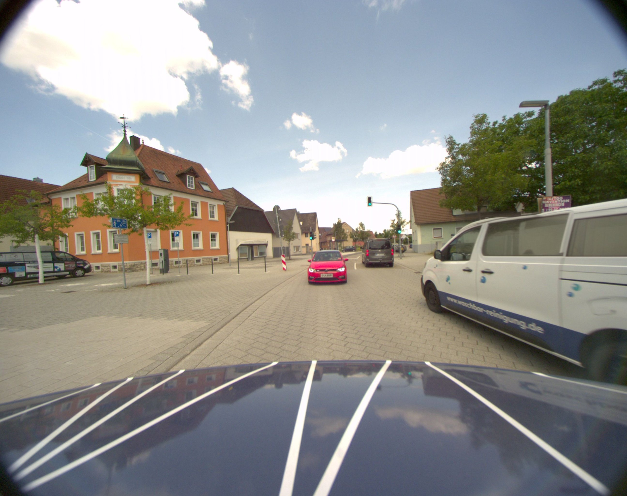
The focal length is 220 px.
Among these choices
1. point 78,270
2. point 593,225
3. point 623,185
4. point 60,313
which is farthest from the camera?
point 623,185

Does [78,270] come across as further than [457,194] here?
Yes

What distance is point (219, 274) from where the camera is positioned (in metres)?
15.1

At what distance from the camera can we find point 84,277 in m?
16.4

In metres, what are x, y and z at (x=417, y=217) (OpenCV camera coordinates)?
(14.87, -4.83, 31.90)

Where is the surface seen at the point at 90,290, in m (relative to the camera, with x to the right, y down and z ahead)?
(-11.16, 1.96, 10.96)

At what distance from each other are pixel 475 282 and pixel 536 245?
3.36 feet

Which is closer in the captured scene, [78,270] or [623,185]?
[78,270]

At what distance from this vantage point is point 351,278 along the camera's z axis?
11295 mm

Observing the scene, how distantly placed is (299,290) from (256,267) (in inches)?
434

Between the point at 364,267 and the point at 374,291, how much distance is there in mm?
8285

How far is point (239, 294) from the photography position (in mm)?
8181

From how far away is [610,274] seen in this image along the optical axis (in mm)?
1903

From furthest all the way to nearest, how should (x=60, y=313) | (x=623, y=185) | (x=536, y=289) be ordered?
(x=623, y=185) > (x=60, y=313) > (x=536, y=289)

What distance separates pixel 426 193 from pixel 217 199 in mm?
30143

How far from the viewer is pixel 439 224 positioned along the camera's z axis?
3074 centimetres

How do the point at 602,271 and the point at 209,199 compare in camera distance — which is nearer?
the point at 602,271

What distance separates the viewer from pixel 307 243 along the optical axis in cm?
5377

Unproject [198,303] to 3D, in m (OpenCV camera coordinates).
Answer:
(-3.73, 1.68, 7.07)

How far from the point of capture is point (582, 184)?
1948 centimetres

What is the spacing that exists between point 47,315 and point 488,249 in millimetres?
10960

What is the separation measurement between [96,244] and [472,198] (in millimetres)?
27652

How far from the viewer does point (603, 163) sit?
17.6 metres
